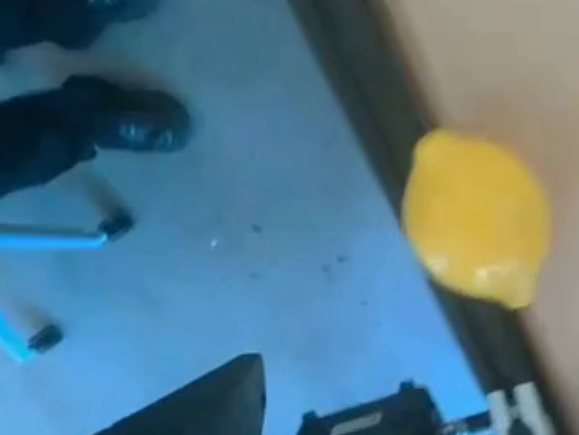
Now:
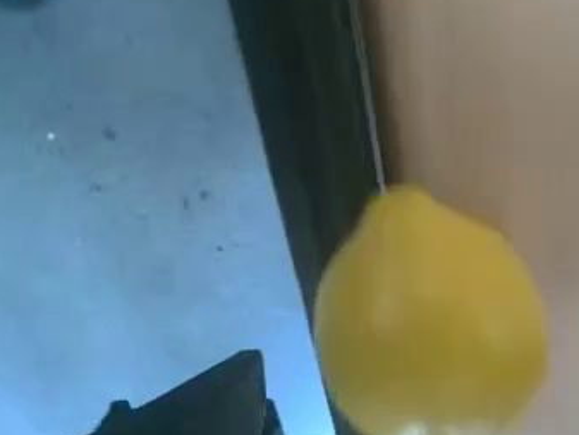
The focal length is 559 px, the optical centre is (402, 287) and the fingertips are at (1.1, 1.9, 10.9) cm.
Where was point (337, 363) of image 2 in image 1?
[424, 245]
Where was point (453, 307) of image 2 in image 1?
[480, 196]
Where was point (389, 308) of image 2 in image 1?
[441, 205]
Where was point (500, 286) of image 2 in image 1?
[506, 178]
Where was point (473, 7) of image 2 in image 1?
[458, 30]
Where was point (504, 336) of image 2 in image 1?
[515, 205]
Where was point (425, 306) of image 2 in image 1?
[462, 198]
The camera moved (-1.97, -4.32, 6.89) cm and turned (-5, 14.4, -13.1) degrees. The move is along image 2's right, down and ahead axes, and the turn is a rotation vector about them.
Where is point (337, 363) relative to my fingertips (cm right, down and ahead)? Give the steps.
Match in image 1: (424, 245)
Lens distortion: small
With the camera's turn undone = (424, 245) rotated by (5, -14.4, 13.1) degrees = (297, 184)
Shift in y = 184 - 363 = -179 px
Pixels from centre = 184 - 287 = -103 px
Depth = (focal length × move down - pixels from centre × move ahead) / shift = (559 × (-4.32) - (-103) × 6.89) / (-179) = (-2414.88 - (-709.67)) / (-179) = -1705.21 / (-179) = 9.5 cm
Right of the camera = (x - centre x) × depth / focal length = (337 - 402) × 9.5 / 559 = -1.1 cm
Down from the camera = (y - centre y) × depth / focal length = (363 - 287) × 9.5 / 559 = 1.3 cm
From the fingertips = (right, down, depth) - fingertips = (-1.1, 1.3, 9.5) - (1.1, 1.9, 10.9) = (-2.2, -0.6, -1.4) cm
Would the fingertips close on that exact spot? maybe
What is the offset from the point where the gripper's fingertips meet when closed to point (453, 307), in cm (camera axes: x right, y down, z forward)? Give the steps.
Match in image 1: (480, 196)
Lens distortion: small
With the camera's turn undone = (480, 196) rotated by (5, -14.4, 13.1) degrees = (364, 150)
Shift in y = 150 - 307 = -157 px
Pixels from centre = 150 - 287 = -137 px
Depth = (focal length × move down - pixels from centre × move ahead) / shift = (559 × (-4.32) - (-137) × 6.89) / (-157) = (-2414.88 - (-943.93)) / (-157) = -1470.95 / (-157) = 9.4 cm
Right of the camera = (x - centre x) × depth / focal length = (453 - 402) × 9.4 / 559 = 0.9 cm
Down from the camera = (y - centre y) × depth / focal length = (307 - 287) × 9.4 / 559 = 0.3 cm
From the fingertips = (right, down, depth) - fingertips = (0.9, 0.3, 9.4) - (1.1, 1.9, 10.9) = (-0.2, -1.6, -1.5) cm
Would the fingertips close on that exact spot? no
